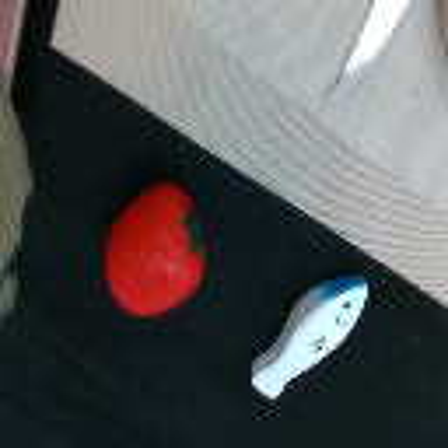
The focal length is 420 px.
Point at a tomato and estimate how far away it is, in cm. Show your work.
Position in the image: (155, 250)
Edge pixels: (107, 275), (201, 228)
Size in the image = sqrt((201 - 107)^2 + (275 - 228)^2) = 105 px
Real size ≈ 6.1 cm
Depth = focal length * real size / size in the image = 420 * 6.1 / 105 = 24.4 cm
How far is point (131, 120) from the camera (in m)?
0.257
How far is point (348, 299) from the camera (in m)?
0.297
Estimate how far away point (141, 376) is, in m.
0.340
